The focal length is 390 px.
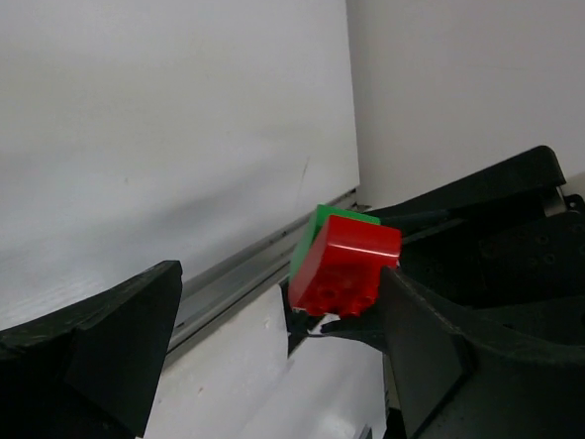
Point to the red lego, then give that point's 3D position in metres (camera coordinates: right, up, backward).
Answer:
(344, 268), at (0.022, -0.020, -0.160)

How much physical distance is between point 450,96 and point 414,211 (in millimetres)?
612

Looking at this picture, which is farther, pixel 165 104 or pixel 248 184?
pixel 248 184

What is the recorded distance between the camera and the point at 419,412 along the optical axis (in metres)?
0.097

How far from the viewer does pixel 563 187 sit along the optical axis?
19.3 centimetres

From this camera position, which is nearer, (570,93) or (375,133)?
(570,93)

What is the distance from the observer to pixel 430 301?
0.101 metres

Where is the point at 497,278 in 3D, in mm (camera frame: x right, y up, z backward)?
(107, -31, -200)

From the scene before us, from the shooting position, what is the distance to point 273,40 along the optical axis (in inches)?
20.16

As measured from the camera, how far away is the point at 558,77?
628mm

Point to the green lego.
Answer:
(313, 236)

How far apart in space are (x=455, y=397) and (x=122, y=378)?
8.0 cm

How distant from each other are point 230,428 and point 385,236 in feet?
1.264

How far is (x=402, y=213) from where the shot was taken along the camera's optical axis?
7.71 inches

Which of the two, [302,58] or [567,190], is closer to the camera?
[567,190]

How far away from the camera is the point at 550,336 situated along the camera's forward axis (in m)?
0.162

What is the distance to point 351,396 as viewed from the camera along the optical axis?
2.610 feet

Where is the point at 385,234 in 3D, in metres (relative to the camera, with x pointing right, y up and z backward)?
(0.039, -0.006, -0.163)

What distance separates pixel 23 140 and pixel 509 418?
29.9 cm
